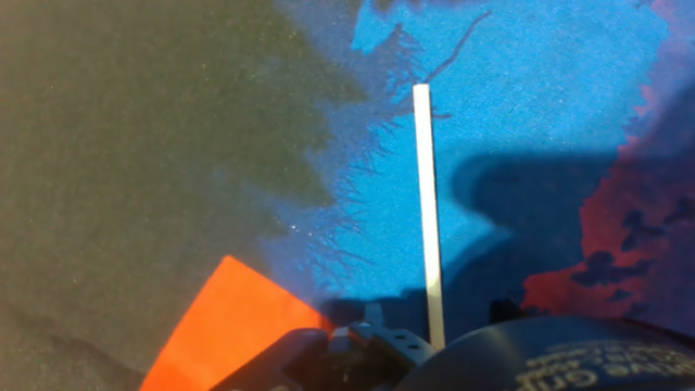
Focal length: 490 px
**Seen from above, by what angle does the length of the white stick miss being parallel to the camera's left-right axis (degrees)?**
86

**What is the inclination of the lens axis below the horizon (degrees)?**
87

